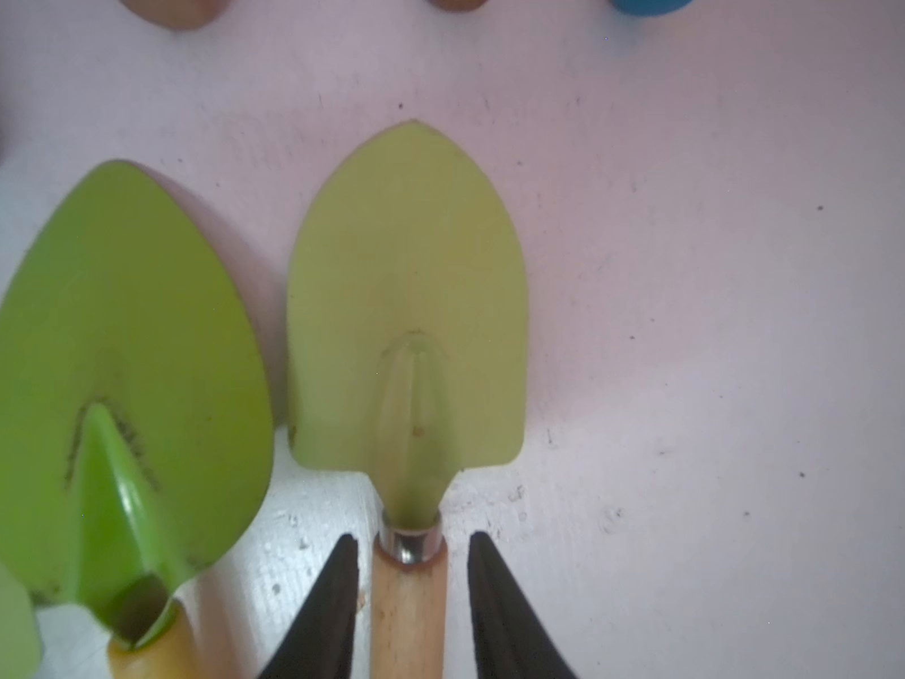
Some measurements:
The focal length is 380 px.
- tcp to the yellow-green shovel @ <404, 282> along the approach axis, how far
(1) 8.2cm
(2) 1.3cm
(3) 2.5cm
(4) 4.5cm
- (4)
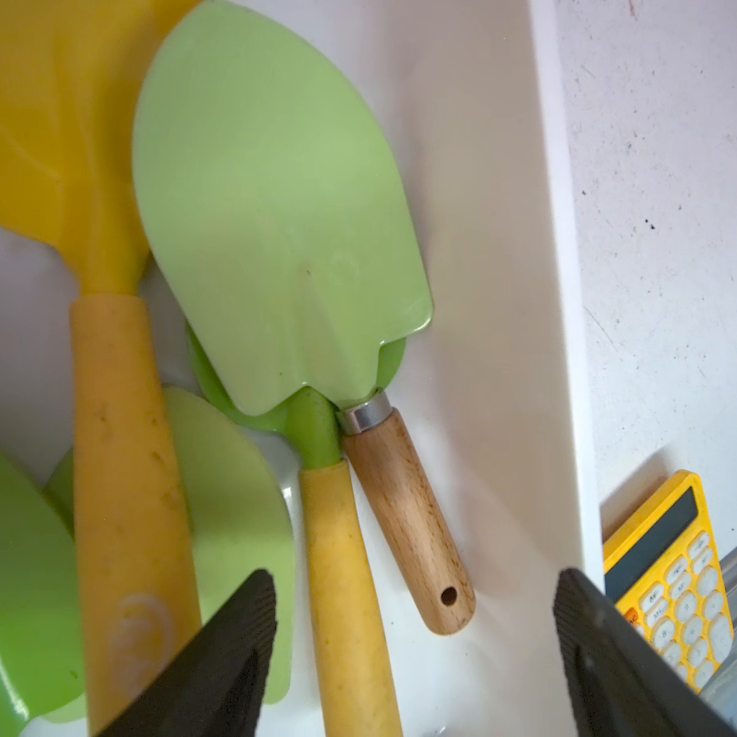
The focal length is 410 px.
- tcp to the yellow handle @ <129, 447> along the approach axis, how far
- 1.6cm
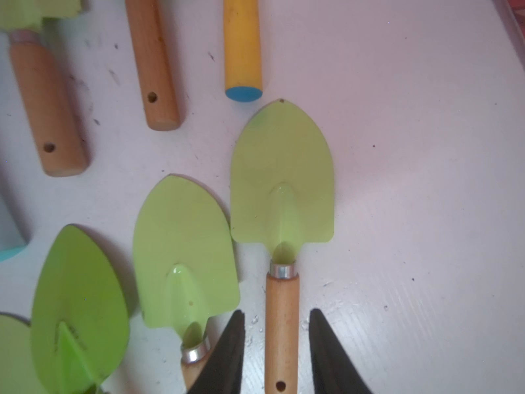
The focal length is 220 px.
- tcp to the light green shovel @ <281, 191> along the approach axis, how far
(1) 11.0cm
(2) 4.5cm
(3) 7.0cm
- (3)
